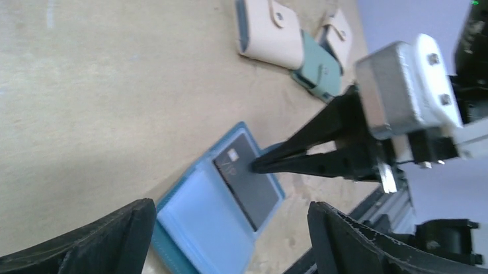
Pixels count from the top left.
- left or right of the gripper, the teal wallet? Use a full sentence.
- The side of the gripper that the teal wallet is on is the right.
- how far is the card holder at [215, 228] away from the gripper tips
Give it in inches. Tell me briefly.
- The card holder lies roughly 4.1 inches from the fingertips.
- Tell me the gap between the fingertips and the black card. Give it in inches. Use a full sentence.
- The distance from the fingertips to the black card is 5.2 inches.
- how far ahead of the gripper tips is the teal wallet along its axis
Give it in inches. Use a full sentence.
- Depth-wise, along the approach, the teal wallet lies in front of the fingers by 11.5 inches.
